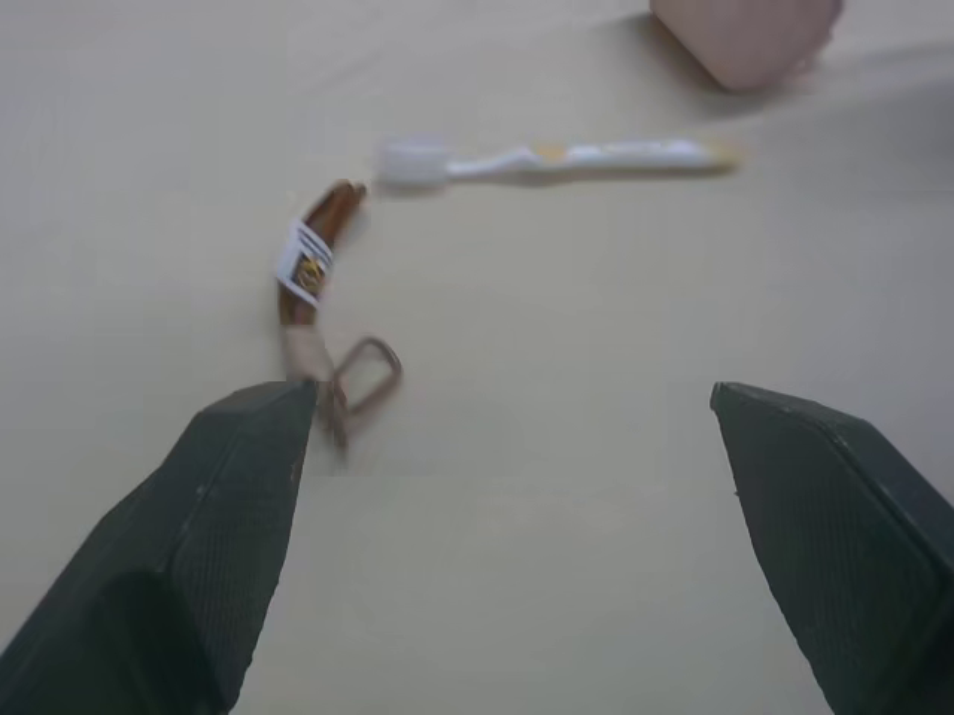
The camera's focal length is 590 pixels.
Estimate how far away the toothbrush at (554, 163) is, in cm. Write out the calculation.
Physical size ~ 18.8 cm
Opposite edges: (377, 163), (737, 163)
Apparent size = 737 - 377 = 360 px
Depth = focal length * physical size / apparent size = 590 * 18.8 / 360 = 30.8 cm
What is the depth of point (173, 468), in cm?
6.6
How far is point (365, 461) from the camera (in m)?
0.215
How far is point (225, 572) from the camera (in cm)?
6.6
